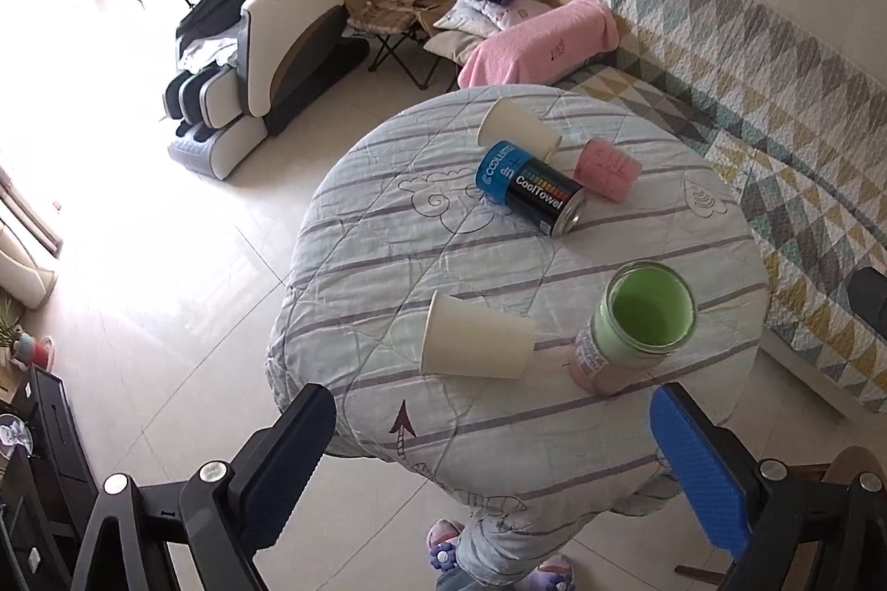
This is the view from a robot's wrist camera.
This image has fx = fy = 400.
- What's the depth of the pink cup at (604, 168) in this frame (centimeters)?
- About 42.4 centimeters from the camera.
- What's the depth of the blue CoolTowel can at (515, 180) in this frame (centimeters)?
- About 40.7 centimeters from the camera.
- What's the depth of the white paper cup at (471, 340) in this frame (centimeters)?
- About 30.9 centimeters from the camera.
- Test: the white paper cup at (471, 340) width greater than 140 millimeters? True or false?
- False.
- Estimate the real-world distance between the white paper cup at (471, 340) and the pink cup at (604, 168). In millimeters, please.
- Somewhere around 250 millimeters.
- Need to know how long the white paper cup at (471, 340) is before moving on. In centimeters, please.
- It measures roughly 8.7 centimeters.
